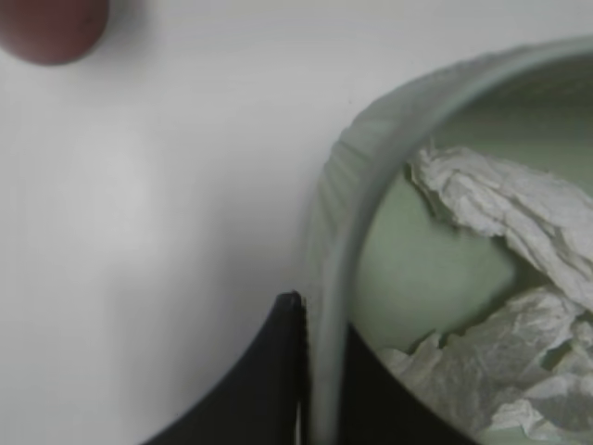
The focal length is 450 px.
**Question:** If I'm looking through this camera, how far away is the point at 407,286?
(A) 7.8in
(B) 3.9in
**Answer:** A

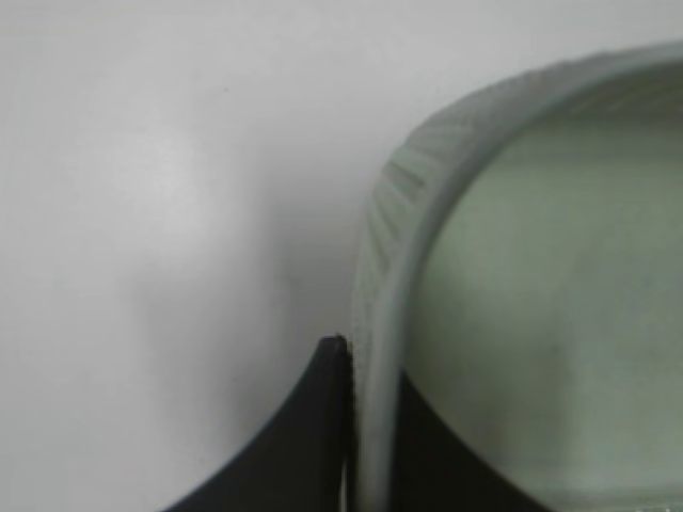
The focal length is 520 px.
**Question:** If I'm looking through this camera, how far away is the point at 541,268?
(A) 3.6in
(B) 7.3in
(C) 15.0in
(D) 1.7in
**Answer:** B

